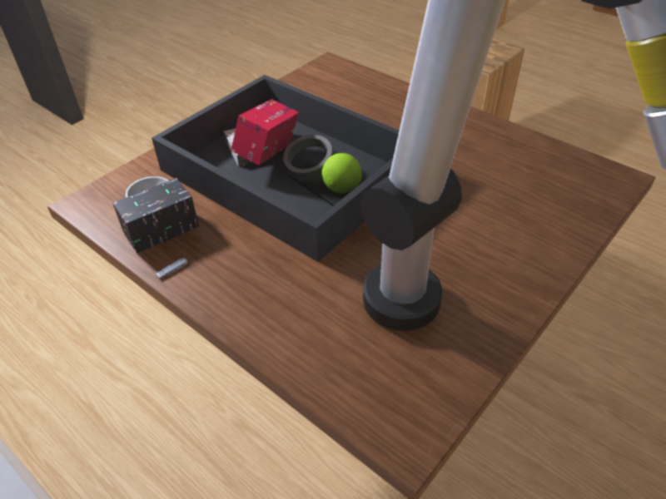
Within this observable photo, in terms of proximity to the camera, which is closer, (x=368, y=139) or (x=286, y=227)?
(x=286, y=227)

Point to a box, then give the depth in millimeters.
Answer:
(264, 131), 1025 millimeters

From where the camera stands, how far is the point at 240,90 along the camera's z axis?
120.2cm

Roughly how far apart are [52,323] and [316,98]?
1.290 m

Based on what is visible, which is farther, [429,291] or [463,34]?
[429,291]

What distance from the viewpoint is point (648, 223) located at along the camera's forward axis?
87.56 inches

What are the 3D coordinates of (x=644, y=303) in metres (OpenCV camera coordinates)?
(1.033, 0.178, 1.947)

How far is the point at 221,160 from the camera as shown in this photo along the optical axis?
3.776ft

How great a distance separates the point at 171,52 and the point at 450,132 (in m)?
3.028

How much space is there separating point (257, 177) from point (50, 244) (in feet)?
4.683

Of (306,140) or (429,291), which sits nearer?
(429,291)

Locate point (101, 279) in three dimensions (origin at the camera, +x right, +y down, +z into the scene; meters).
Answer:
(-0.816, 0.107, 2.067)

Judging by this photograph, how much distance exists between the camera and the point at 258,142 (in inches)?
40.94

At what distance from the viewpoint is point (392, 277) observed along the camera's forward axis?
0.811 m

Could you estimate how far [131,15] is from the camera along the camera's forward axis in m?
3.671

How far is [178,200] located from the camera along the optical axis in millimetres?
966

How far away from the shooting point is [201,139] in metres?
1.170

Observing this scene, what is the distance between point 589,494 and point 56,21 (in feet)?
12.400
